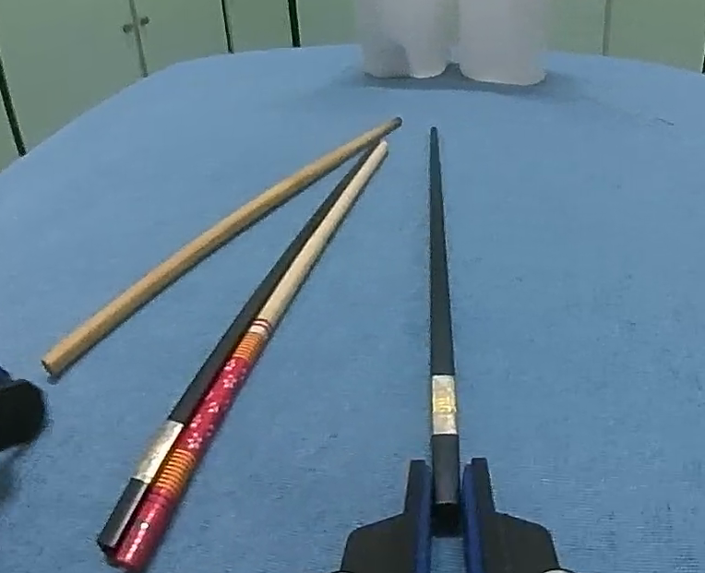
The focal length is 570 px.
1. Report the depth value at point (x=52, y=435). Roughly is fine. Spell it out.
sixteen centimetres
2. Let me know the depth of point (x=637, y=53). Roughly is fine. Spell it out.
one hundred seventy-one centimetres
3. Tell me how far into the scene point (x=436, y=87) sits, measured from the camera. Roughly is fine. Spell it out.
thirty-nine centimetres
